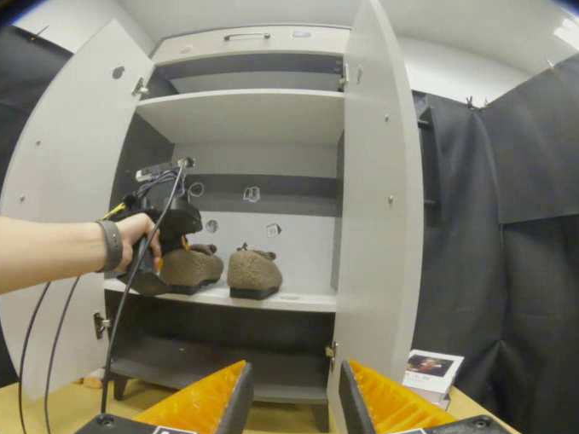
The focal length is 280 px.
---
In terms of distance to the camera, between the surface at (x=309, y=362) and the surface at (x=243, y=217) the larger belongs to the surface at (x=243, y=217).
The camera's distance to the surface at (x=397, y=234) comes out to 21 cm.
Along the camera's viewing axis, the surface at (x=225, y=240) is 72 cm out.
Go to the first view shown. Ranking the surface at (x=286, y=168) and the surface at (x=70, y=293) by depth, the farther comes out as the surface at (x=286, y=168).
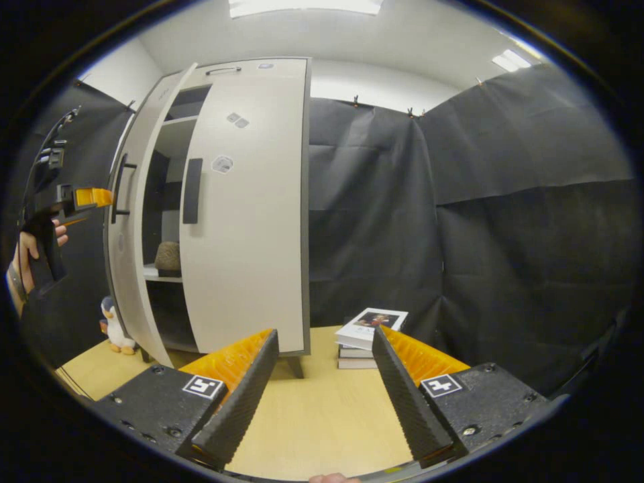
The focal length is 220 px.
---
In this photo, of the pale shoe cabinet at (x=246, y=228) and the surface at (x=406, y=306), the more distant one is the surface at (x=406, y=306).
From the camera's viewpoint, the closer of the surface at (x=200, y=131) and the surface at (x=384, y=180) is the surface at (x=200, y=131).
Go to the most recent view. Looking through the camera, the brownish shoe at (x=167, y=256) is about 35 cm away.
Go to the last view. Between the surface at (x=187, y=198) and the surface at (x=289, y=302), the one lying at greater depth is the surface at (x=289, y=302).
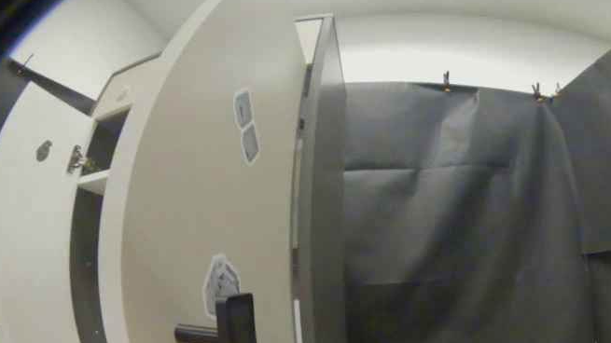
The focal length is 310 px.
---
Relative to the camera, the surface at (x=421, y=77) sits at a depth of 102 cm.
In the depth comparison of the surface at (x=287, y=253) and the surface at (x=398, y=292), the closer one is the surface at (x=287, y=253).
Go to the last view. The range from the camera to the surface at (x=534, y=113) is 83 cm.
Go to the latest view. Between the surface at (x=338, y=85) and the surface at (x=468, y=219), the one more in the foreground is the surface at (x=338, y=85).
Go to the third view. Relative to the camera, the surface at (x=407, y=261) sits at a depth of 73 cm.
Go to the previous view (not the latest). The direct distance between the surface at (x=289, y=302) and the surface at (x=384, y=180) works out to 87 cm.
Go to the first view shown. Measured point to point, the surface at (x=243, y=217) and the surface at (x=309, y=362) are 45 cm apart.
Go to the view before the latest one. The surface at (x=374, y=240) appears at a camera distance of 104 cm.
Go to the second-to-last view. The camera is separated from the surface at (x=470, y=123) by 70 cm.
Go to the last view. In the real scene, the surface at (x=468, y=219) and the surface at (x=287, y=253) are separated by 65 cm, point to point.
